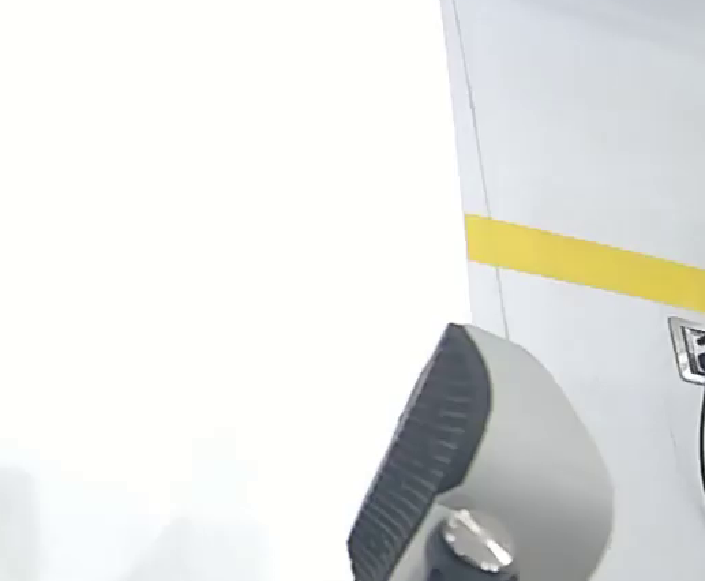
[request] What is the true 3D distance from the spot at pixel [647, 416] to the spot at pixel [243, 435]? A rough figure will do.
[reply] The 3D distance between the spot at pixel [647, 416] and the spot at pixel [243, 435] comes to 1140 millimeters.
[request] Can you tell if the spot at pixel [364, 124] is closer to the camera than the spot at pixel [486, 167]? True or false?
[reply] true
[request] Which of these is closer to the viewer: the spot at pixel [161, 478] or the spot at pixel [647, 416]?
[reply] Of the spot at pixel [161, 478] and the spot at pixel [647, 416], the one in front from the camera's view is the spot at pixel [161, 478].
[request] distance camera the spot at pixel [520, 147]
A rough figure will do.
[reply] The scene depth at the spot at pixel [520, 147] is 1431 millimeters.
